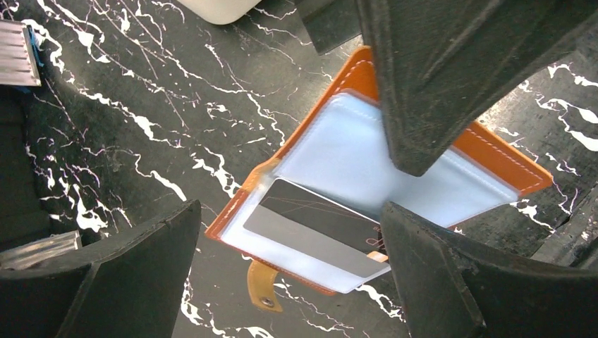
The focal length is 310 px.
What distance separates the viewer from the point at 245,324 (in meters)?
0.30

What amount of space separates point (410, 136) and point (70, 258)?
4.31 inches

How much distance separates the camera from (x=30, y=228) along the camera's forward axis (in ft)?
1.03

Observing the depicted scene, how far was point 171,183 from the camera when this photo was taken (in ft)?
0.98

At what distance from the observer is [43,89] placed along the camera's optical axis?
0.32m

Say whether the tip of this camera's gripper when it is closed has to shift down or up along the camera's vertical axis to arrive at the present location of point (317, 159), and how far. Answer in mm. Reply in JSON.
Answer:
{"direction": "up", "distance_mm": 23}

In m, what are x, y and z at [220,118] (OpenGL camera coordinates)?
(-0.068, 0.049, -0.282)

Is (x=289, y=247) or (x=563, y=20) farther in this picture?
(x=289, y=247)

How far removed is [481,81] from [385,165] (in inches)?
1.70

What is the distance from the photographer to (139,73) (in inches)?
11.66

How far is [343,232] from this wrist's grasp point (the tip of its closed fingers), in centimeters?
3.0

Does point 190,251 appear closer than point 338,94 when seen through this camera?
No

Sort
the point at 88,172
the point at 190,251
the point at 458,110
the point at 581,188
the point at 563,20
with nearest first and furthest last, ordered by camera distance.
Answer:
the point at 563,20 → the point at 458,110 → the point at 190,251 → the point at 581,188 → the point at 88,172

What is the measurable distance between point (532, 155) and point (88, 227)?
0.42m

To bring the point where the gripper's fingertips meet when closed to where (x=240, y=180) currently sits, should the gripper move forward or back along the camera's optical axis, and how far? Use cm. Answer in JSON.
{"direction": "forward", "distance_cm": 13.4}

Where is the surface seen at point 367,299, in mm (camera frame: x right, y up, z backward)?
(65, -113, -267)

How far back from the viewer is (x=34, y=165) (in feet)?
1.10

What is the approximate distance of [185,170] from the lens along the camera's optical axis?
29.5 cm

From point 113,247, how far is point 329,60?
0.22 meters

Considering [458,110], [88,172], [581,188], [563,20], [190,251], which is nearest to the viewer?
[563,20]

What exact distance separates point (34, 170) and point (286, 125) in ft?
0.96

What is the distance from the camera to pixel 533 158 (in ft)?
0.75

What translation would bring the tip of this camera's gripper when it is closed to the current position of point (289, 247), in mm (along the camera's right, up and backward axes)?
(0, -24, -20)

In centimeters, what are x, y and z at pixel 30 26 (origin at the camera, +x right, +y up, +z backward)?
(-27.9, 15.5, -32.0)

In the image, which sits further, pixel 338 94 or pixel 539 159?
pixel 539 159

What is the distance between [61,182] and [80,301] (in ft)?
1.10

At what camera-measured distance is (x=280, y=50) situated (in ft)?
0.87
